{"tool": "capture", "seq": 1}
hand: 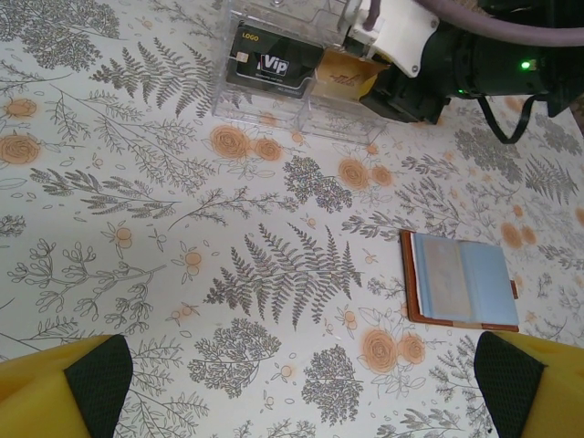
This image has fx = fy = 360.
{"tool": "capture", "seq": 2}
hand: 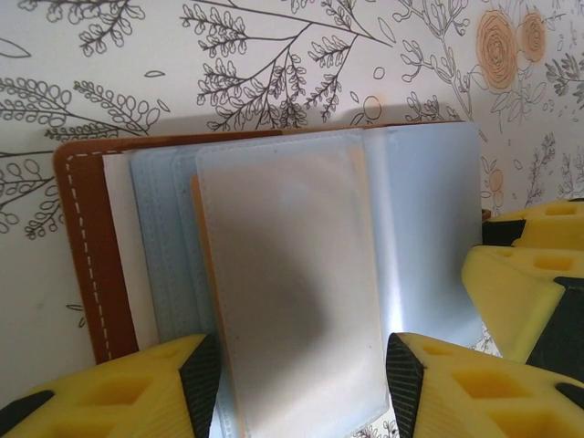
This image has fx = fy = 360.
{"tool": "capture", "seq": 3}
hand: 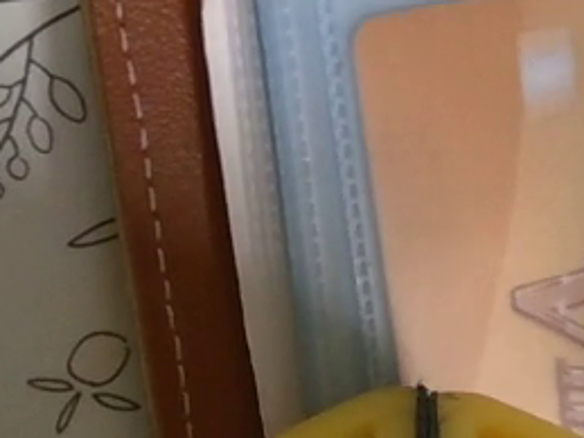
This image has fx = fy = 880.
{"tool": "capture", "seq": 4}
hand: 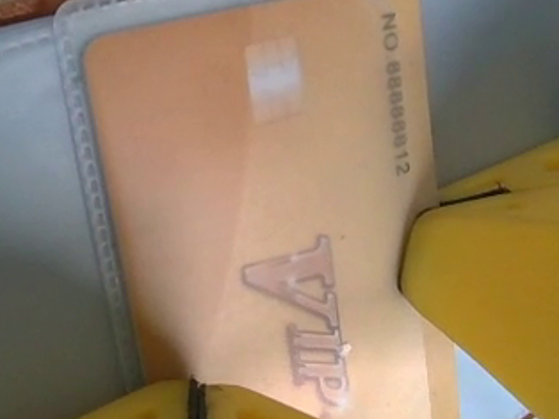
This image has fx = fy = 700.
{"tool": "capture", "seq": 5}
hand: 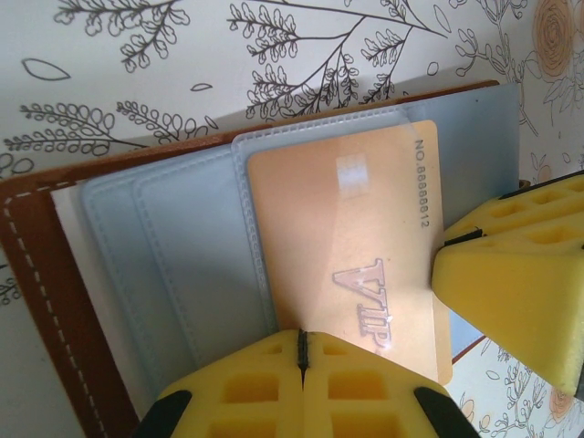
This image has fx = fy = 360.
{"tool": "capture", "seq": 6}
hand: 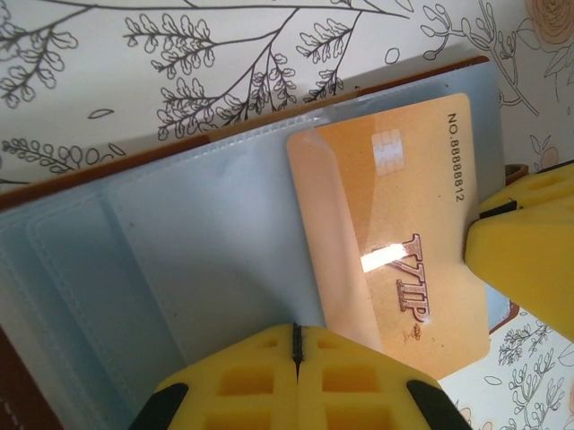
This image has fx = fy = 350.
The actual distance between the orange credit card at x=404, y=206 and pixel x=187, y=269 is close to 5.7 cm.
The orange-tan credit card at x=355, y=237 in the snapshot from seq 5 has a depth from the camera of 9.4 cm.
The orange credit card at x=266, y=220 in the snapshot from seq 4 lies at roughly 9.7 cm from the camera.
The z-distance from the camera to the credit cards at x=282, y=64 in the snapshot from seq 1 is 35.7 cm.
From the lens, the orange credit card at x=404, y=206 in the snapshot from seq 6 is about 9.3 cm away.
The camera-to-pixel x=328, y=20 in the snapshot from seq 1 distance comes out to 36.2 cm.
